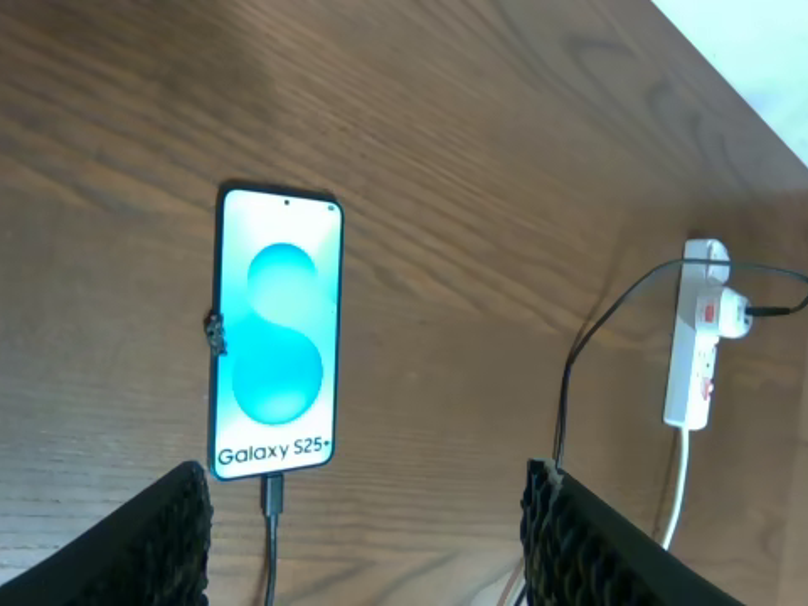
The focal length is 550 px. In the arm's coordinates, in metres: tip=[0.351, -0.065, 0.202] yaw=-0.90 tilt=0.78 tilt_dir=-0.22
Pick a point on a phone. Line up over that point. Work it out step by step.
Phone: pixel (273, 414)
Where the gripper would land: (108, 372)
Offset right in the picture ≈ 0.084 m
Offset up in the picture ≈ -0.028 m
Picture right, in the arm's axes = (cos(yaw), sin(yaw)) = (cos(-0.90), sin(-0.90)) = (0.622, -0.783)
Picture up, in the arm's axes = (-sin(yaw), cos(yaw)) = (0.783, 0.622)
Move = offset right · picture right + offset up · picture up = 0.084 · (0.622, -0.783) + (-0.028) · (0.783, 0.622) = (0.030, -0.083) m
New position = tip + move = (0.351, -0.065) + (0.030, -0.083) = (0.381, -0.148) m
Length of the move = √(0.030² + (-0.083)²) = 0.088 m
Lined up before moving (within 0.02 m)? 0.088 ≥ 0.02, so no
